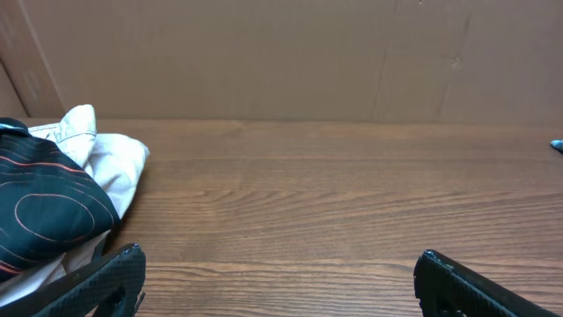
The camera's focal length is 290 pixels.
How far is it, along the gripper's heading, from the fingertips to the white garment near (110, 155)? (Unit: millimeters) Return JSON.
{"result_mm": 252}

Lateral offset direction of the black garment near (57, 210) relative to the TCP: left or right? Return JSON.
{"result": "left"}

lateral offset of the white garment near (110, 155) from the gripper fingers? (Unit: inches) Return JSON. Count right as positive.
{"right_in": -8.5}

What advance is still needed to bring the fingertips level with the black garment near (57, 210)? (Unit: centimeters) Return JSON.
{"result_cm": 9.9}

